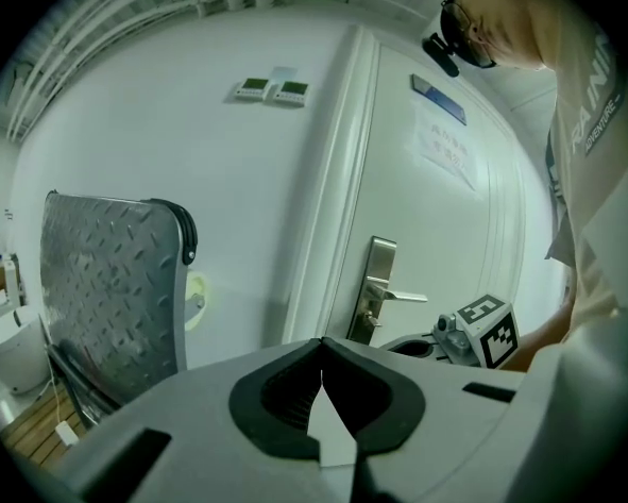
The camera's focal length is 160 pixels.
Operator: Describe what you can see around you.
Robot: I'm facing a pale wall and a door with a metal handle, with two small control panels mounted on the wall beside it. A grey, textured panel with a dark edge stands on the left, near some wooden slats on the floor. On the right, a person in glasses and a light T-shirt stands close by, next to a device carrying black-and-white square markers.
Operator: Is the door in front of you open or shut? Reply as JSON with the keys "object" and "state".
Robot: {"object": "door", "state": "shut"}
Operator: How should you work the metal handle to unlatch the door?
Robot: Grip the free end and press down.
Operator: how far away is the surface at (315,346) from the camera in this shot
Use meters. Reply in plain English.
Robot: The depth at the surface at (315,346) is 0.089m.
